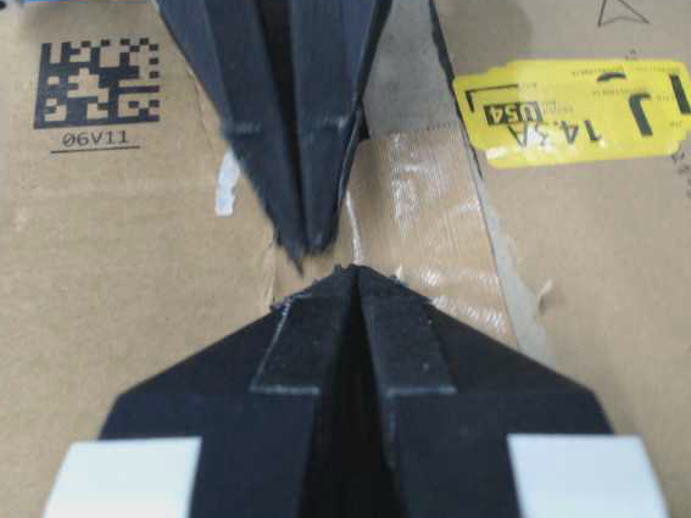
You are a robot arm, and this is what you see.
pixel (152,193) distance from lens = 0.19 m
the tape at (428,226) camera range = 0.18 m
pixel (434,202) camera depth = 0.18 m
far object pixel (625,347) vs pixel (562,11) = pixel (562,11)
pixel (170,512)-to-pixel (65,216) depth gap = 0.11 m
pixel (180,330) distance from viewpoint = 0.17 m
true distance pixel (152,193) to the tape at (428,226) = 0.07 m
